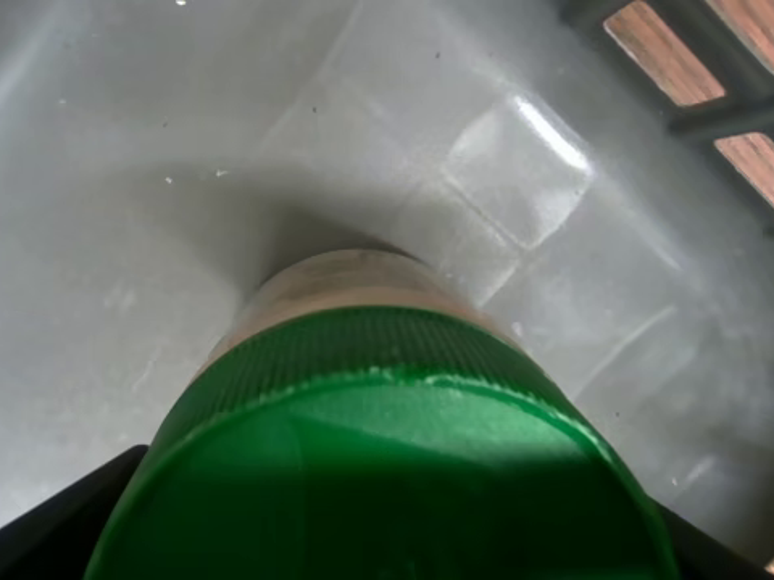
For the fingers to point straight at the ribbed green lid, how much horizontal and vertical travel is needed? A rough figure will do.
right: 0 centimetres / up: 3 centimetres

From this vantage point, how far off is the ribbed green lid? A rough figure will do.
6 centimetres

